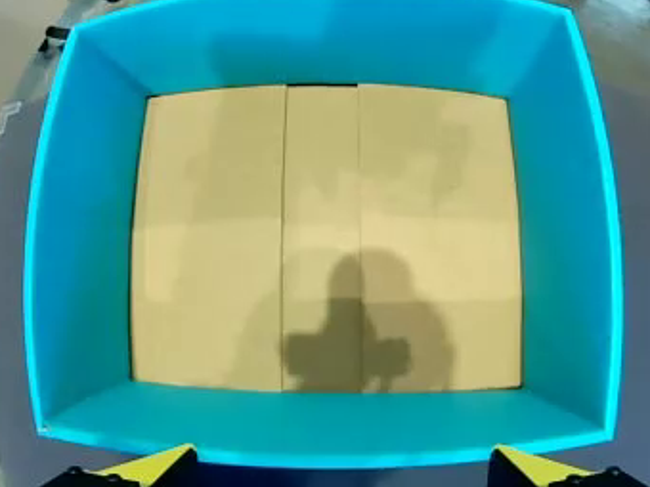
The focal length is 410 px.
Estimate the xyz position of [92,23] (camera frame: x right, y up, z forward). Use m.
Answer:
(-0.179, 0.177, 0.242)

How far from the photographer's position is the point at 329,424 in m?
0.241

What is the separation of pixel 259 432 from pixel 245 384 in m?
0.109

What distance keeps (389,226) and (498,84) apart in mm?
174

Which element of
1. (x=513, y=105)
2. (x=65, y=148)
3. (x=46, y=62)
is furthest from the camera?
(x=46, y=62)

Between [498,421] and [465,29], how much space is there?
0.286 meters

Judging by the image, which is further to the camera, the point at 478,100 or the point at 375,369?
the point at 478,100

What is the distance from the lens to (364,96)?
0.360 metres

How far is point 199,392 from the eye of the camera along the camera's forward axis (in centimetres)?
31.4

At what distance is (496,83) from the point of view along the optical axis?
334mm

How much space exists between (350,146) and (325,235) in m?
0.084

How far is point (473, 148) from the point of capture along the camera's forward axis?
1.147 feet

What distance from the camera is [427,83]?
1.152 feet

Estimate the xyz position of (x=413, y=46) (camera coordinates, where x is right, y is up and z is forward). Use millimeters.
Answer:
(69, 163, 298)

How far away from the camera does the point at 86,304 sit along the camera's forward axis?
0.276m

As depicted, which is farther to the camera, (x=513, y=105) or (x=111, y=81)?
(x=513, y=105)

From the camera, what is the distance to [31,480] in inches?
12.84

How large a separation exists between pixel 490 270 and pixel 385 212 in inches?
4.16

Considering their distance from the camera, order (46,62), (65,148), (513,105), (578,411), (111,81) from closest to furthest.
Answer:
1. (578,411)
2. (65,148)
3. (111,81)
4. (513,105)
5. (46,62)

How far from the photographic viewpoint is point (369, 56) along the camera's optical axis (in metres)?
0.318

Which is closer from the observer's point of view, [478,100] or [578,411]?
[578,411]

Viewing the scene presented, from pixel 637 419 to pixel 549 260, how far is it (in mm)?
232

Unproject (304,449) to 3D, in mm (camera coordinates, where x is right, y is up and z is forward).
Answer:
(-12, -112, 199)
